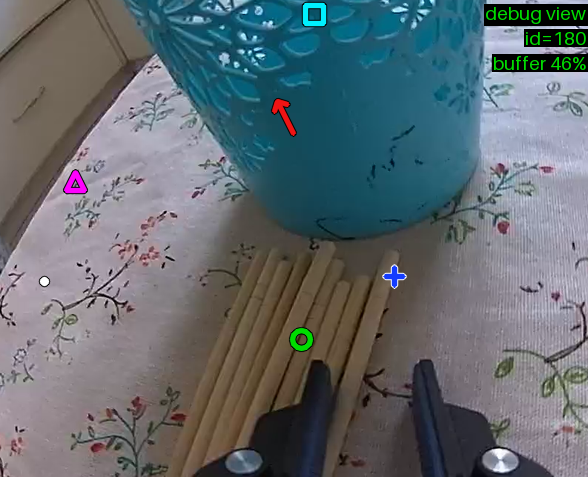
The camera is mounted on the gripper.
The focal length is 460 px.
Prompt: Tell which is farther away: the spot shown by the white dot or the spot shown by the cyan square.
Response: the spot shown by the white dot

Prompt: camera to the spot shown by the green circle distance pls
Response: around 14.3 centimetres

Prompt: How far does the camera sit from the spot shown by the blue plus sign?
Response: around 15.1 centimetres

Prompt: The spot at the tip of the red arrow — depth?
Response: around 11.8 centimetres

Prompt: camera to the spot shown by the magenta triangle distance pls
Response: around 26.3 centimetres

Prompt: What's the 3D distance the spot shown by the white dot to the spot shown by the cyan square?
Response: around 19.4 centimetres

